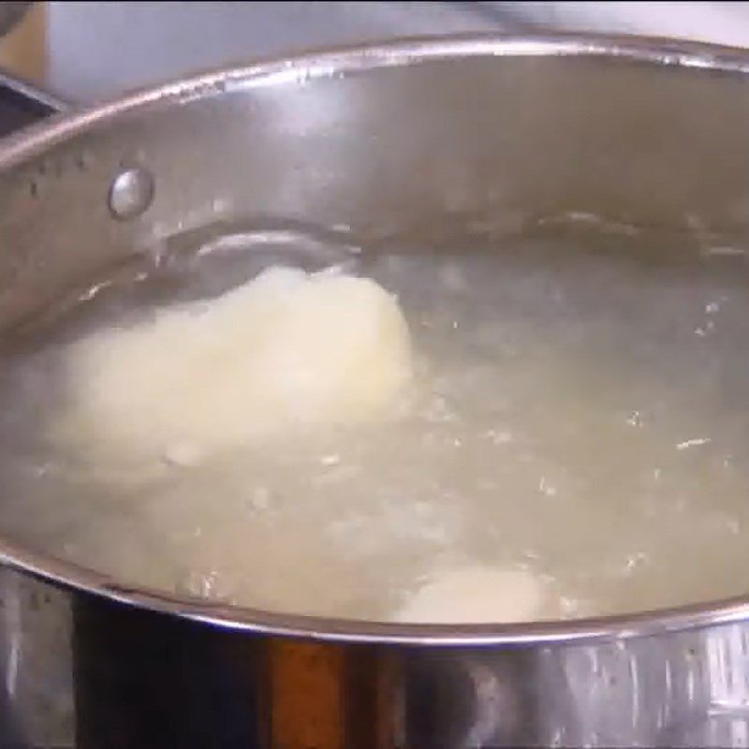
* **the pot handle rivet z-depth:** 59 cm.
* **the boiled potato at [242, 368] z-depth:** 56 cm.
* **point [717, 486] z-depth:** 53 cm.
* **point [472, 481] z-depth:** 53 cm.
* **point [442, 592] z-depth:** 49 cm.
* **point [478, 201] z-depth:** 62 cm.
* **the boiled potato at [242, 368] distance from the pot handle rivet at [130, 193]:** 6 cm.
